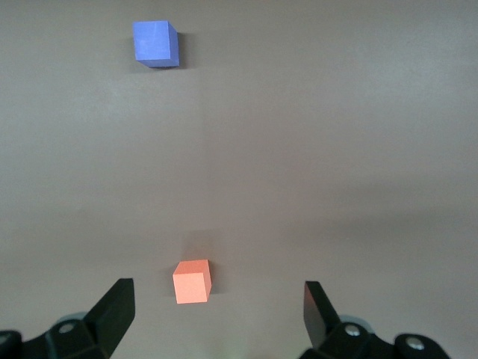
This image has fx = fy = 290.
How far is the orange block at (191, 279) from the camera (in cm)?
56.6
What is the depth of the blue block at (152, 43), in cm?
50.6
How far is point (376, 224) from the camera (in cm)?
58.7
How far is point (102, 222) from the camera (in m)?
0.60
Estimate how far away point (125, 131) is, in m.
0.57
